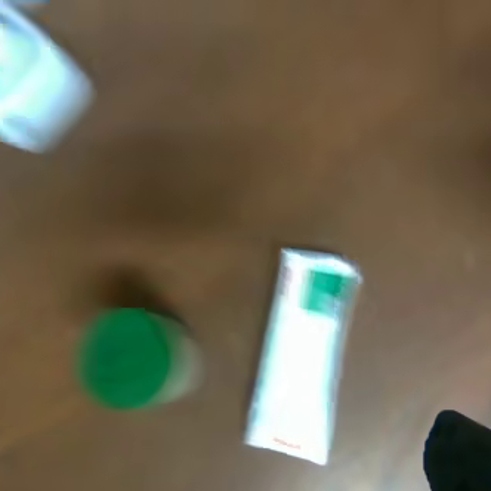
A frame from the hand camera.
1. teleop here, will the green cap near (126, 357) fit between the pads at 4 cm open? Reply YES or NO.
NO.
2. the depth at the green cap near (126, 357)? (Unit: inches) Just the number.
11.9
